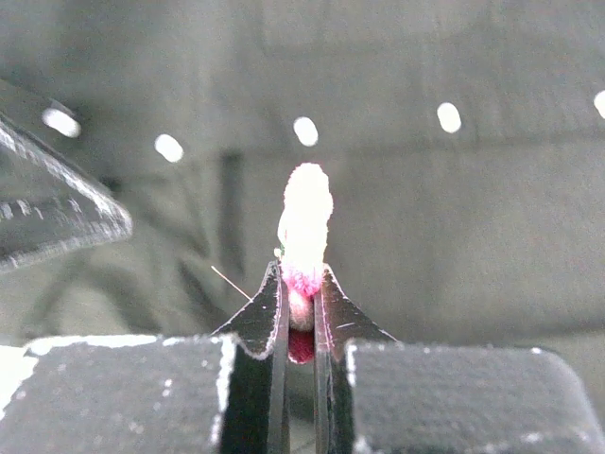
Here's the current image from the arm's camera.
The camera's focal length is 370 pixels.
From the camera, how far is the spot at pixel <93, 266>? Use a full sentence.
In camera coordinates, the spot at pixel <93, 266> has a depth of 8.9 inches.
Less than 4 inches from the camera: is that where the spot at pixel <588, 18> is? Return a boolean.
False
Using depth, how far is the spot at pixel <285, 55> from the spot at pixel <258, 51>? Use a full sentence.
A straight line from the spot at pixel <285, 55> to the spot at pixel <258, 51> would be 0.7 inches long.
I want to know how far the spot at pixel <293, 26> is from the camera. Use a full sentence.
The z-distance from the camera to the spot at pixel <293, 26> is 8.7 inches.
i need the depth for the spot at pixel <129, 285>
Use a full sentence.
The spot at pixel <129, 285> lies at roughly 8.8 inches from the camera.
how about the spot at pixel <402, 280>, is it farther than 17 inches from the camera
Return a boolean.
False
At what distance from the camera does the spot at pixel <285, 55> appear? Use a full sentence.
Relative to the camera, the spot at pixel <285, 55> sits at a depth of 8.7 inches.
